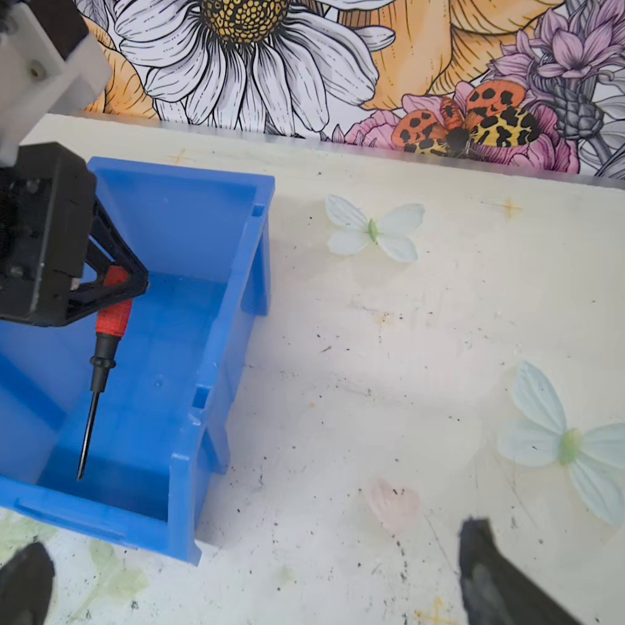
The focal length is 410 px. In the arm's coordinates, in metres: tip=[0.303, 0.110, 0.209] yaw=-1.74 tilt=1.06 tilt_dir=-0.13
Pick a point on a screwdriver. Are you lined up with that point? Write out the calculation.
Screwdriver: pixel (105, 347)
Going straight down, the gripper lands at: (274, 600)
Error right in the image ≈ -0.092 m
Error up in the image ≈ 0.114 m
Image right, in the arm's axes = (cos(yaw), sin(yaw)) = (cos(-1.74), sin(-1.74)) = (-0.168, -0.986)
Image up, in the arm's axes = (-sin(yaw), cos(yaw)) = (0.986, -0.168)
Move = error right * image right + error up * image up = -0.092 * (-0.168, -0.986) + 0.114 * (0.986, -0.168) = (0.128, 0.072) m
Goal = tip + move = (0.303, 0.110) + (0.128, 0.072) = (0.431, 0.182) m
Length of the move = sqrt(0.128^2 + 0.072^2) = 0.147 m
Lined up (within 0.02 m)? 0.147 >= 0.02, so no
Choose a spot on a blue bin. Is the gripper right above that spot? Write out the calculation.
Blue bin: pixel (187, 218)
Going straight down, the gripper lands at: (274, 600)
Error right in the image ≈ -0.061 m
Error up in the image ≈ 0.250 m
Image right, in the arm's axes = (cos(yaw), sin(yaw)) = (cos(-1.74), sin(-1.74)) = (-0.168, -0.986)
Image up, in the arm's axes = (-sin(yaw), cos(yaw)) = (0.986, -0.168)
Move = error right * image right + error up * image up = -0.061 * (-0.168, -0.986) + 0.250 * (0.986, -0.168) = (0.257, 0.018) m
Goal = tip + move = (0.303, 0.110) + (0.257, 0.018) = (0.560, 0.128) m
Length of the move = sqrt(0.257^2 + 0.018^2) = 0.258 m
Lined up (within 0.02 m)? 0.258 >= 0.02, so no
